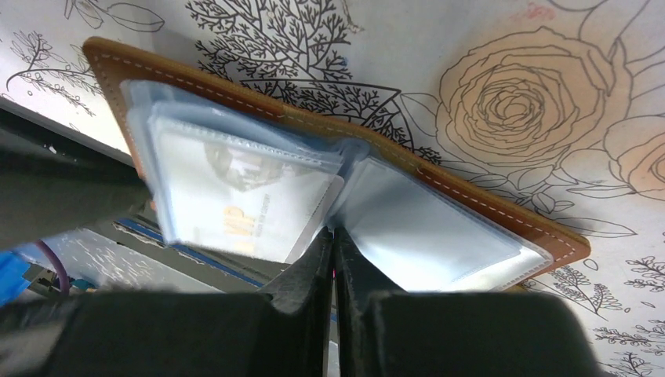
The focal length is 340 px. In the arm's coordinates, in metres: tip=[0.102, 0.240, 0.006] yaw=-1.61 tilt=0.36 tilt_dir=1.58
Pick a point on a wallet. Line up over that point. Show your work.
Wallet: at (321, 147)
Going straight down, the gripper lands at: (336, 227)
Gap right in the image ~ -0.001 m
Gap up in the image ~ 0.056 m
Image right, in the arm's axes = (cos(yaw), sin(yaw)) = (cos(-1.61), sin(-1.61)) = (-0.039, -0.999)
Image up, in the arm's axes = (-sin(yaw), cos(yaw)) = (0.999, -0.039)
Move = gap right * image right + gap up * image up = -0.001 * (-0.039, -0.999) + 0.056 * (0.999, -0.039) = (0.056, -0.001) m
Goal = tip + move = (0.102, 0.240) + (0.056, -0.001) = (0.158, 0.239) m
Distance to move = sqrt(0.056**2 + (-0.001)**2) = 0.056 m
Lined up before the move (within 0.02 m)? 0.056 >= 0.02, so no
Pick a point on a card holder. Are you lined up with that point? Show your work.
Card holder: at (121, 63)
Going straight down, the gripper lands at: (336, 227)
Gap right in the image ~ -0.058 m
Gap up in the image ~ 0.078 m
Image right, in the arm's axes = (cos(yaw), sin(yaw)) = (cos(-1.61), sin(-1.61)) = (-0.039, -0.999)
Image up, in the arm's axes = (-sin(yaw), cos(yaw)) = (0.999, -0.039)
Move = gap right * image right + gap up * image up = -0.058 * (-0.039, -0.999) + 0.078 * (0.999, -0.039) = (0.080, 0.055) m
Goal = tip + move = (0.102, 0.240) + (0.080, 0.055) = (0.182, 0.295) m
Distance to move = sqrt(0.080**2 + 0.055**2) = 0.097 m
Lined up (within 0.02 m)? 0.097 >= 0.02, so no
